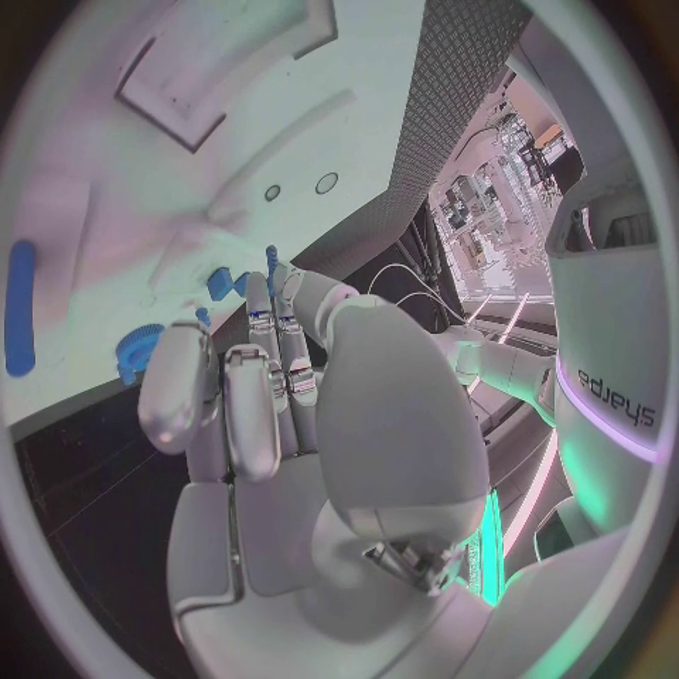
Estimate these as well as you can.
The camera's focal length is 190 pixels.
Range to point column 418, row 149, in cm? ~16.7cm.
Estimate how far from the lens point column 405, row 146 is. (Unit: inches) ~6.1in.
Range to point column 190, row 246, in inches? ~4.3in.
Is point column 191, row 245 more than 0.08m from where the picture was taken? Yes.
